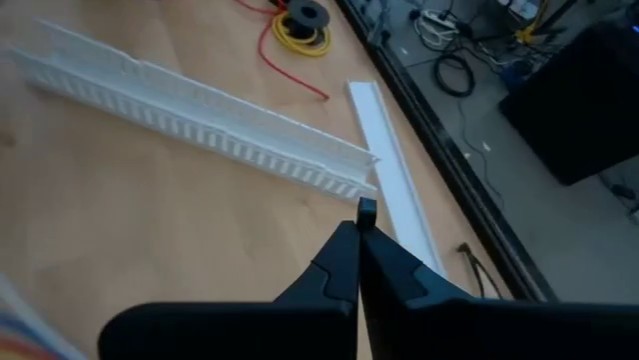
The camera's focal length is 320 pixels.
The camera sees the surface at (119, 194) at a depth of 32.5 centimeters.
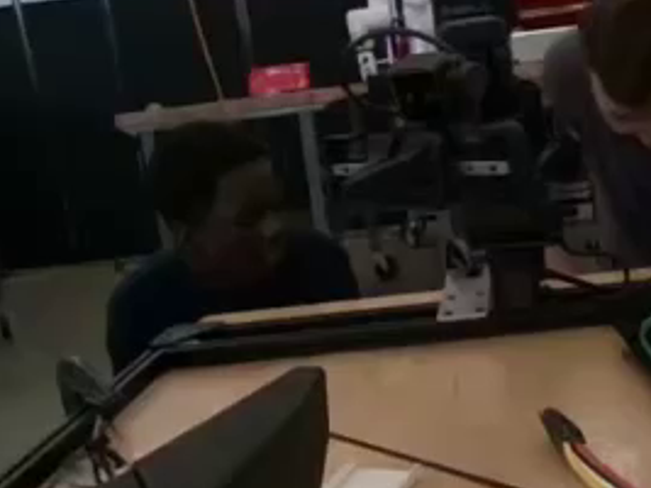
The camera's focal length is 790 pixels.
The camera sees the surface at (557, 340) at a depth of 70.1 centimeters.
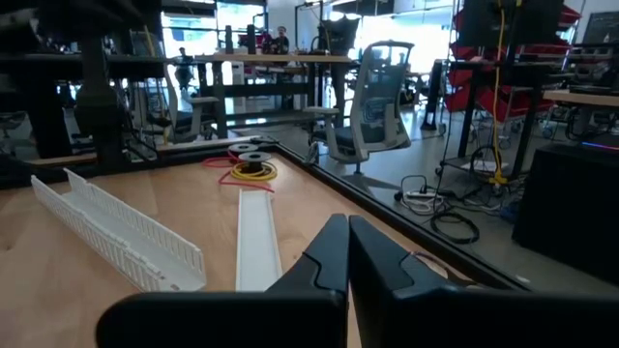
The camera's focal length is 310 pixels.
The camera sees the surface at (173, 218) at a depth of 48.4 centimeters.
